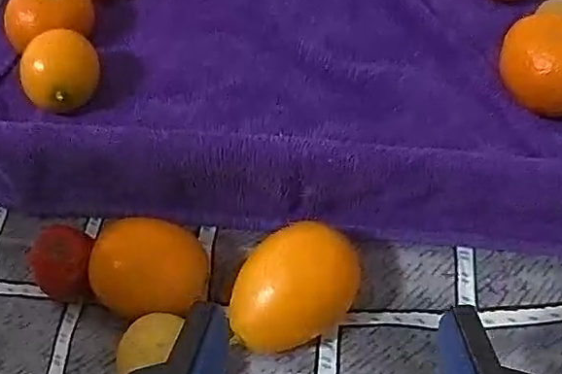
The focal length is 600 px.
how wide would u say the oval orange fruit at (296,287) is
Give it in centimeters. Best guess: 3.2 cm.
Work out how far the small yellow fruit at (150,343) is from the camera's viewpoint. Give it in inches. The camera is 6.0 in from the small yellow fruit at (150,343).
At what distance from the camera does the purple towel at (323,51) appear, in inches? The purple towel at (323,51) sits about 9.4 in away.
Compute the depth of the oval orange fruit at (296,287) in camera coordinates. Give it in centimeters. I'd say 16.0 cm.
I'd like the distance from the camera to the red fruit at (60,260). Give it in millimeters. Around 171 mm.
